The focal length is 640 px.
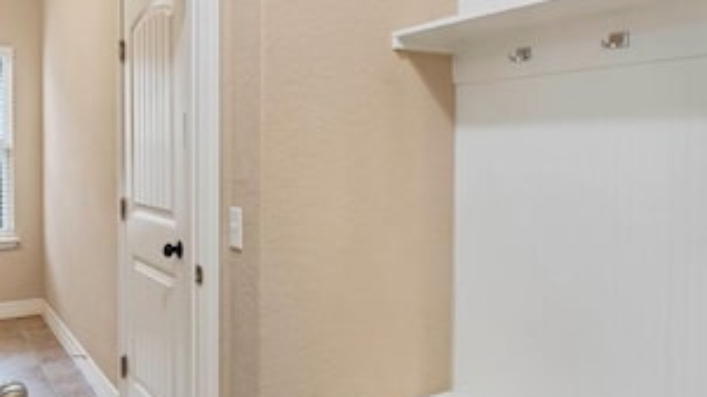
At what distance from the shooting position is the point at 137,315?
111 inches

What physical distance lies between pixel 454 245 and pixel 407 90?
546 millimetres

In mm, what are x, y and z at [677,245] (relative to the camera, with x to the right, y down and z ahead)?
(777, 106, 1610)

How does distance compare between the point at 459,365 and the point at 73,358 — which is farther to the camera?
the point at 73,358

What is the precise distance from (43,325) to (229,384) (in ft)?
10.9

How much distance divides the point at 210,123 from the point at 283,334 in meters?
0.64

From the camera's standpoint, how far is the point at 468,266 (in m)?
2.13

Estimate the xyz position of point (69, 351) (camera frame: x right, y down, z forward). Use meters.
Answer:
(-1.80, 0.95, 4.02)

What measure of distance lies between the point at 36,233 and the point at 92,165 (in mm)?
1680

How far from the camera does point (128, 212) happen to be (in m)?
2.93

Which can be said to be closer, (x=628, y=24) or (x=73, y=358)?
(x=628, y=24)

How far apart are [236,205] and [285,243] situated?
19cm

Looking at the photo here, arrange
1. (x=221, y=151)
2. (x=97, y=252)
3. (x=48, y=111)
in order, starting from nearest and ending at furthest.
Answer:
(x=221, y=151), (x=97, y=252), (x=48, y=111)

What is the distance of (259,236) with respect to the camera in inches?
70.8

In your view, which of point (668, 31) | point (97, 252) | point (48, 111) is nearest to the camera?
point (668, 31)

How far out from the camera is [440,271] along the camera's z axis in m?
2.16

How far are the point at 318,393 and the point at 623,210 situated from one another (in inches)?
39.1

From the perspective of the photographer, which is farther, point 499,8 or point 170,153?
point 170,153

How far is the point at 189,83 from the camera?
188 centimetres

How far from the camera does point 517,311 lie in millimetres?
1985

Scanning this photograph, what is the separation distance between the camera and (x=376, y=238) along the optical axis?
2.00 m

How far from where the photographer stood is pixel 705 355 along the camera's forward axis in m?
1.58

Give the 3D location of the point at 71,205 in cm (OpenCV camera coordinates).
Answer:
(-180, 4, 399)
